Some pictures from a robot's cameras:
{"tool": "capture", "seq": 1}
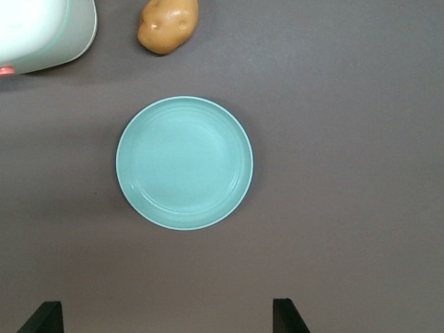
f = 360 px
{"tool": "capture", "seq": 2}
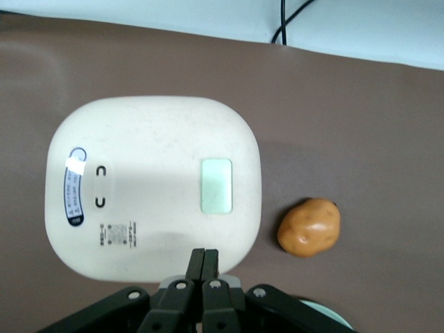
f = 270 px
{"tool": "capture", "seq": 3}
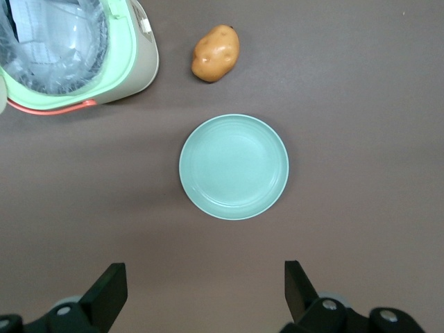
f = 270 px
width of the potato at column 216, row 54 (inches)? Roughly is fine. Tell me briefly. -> The potato at column 216, row 54: about 3 inches.
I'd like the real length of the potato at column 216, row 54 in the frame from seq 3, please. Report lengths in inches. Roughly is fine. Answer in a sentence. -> I'd say 4 inches.
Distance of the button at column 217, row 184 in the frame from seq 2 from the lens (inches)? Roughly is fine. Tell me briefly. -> Looks like 9 inches.
